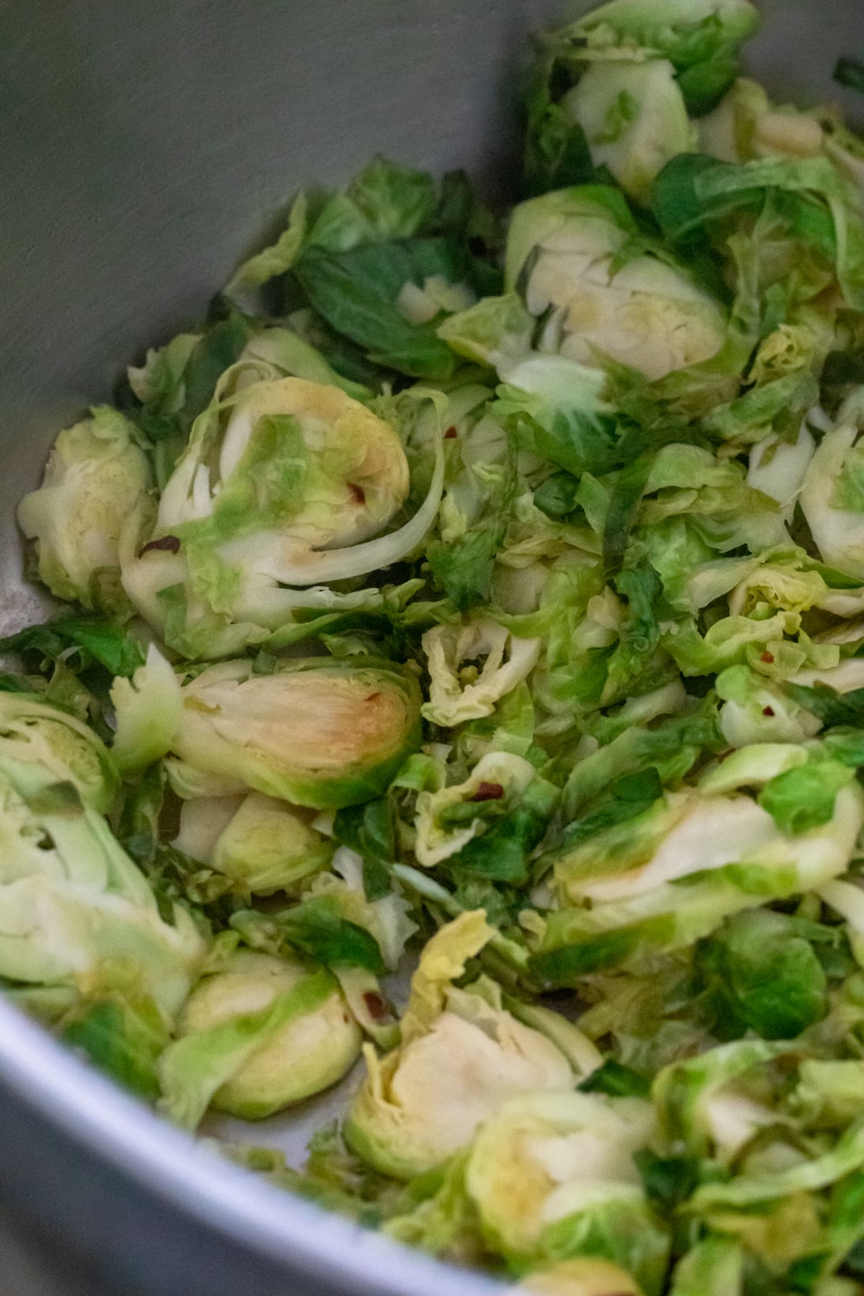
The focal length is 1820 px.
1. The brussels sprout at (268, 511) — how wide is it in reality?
That'd be about 3.0 centimetres.
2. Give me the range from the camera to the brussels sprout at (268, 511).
22.3 centimetres or so.
